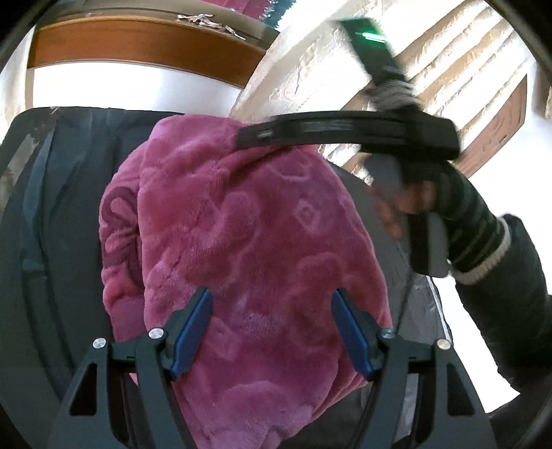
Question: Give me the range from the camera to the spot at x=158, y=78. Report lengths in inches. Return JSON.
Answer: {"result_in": 11.4}

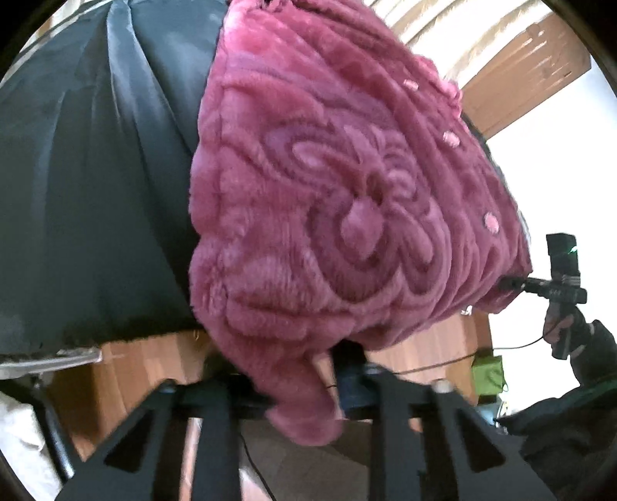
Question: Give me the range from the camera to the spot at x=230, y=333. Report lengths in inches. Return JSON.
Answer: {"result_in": 2.5}

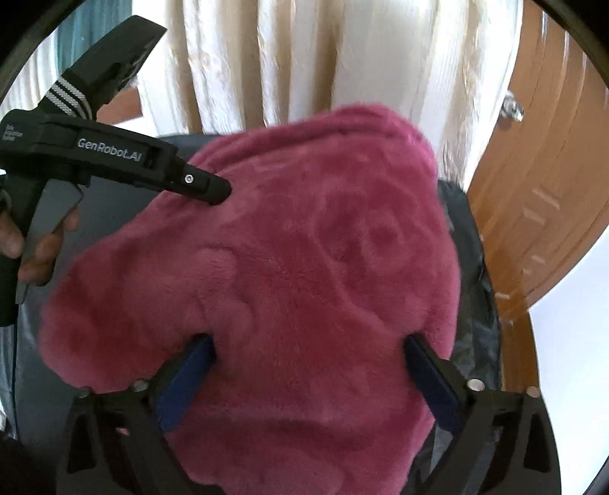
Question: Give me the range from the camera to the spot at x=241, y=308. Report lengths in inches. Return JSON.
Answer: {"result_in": 4.5}

